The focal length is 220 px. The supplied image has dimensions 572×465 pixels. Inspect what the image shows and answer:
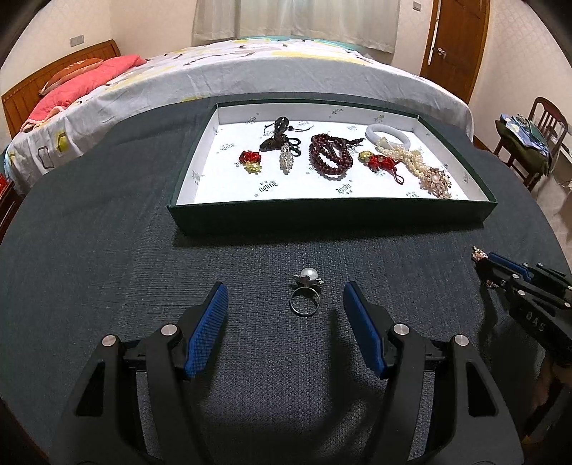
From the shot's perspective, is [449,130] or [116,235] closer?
[116,235]

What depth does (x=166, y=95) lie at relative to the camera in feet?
1.357

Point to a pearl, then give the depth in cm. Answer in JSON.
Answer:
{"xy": [305, 292], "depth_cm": 13.9}

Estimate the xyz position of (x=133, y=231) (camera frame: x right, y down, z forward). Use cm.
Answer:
(-13.6, 0.1, 16.2)

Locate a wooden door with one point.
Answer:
(454,39)

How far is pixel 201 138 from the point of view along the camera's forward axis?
0.693ft

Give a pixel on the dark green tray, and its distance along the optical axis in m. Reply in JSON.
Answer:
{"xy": [333, 215], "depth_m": 0.154}

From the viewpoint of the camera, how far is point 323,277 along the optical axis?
146 millimetres

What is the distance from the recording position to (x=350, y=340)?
0.391 feet

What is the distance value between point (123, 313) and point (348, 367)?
0.155 m

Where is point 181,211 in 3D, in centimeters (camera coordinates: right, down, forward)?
(-7.1, -1.3, 13.8)

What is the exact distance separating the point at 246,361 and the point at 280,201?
0.100 m

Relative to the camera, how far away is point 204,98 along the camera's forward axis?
415 mm

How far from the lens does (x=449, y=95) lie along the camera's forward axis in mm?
417

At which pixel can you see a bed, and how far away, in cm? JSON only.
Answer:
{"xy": [250, 64], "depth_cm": 39.8}

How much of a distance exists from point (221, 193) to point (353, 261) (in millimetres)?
127

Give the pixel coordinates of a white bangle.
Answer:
(388, 133)

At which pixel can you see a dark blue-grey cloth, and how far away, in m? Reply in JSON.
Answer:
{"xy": [107, 233], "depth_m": 0.160}

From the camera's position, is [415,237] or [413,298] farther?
[415,237]

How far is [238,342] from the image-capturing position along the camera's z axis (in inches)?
4.60

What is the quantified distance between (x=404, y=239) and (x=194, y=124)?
33.1 cm

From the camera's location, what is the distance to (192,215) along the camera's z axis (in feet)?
0.463

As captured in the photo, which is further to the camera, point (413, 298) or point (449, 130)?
point (449, 130)
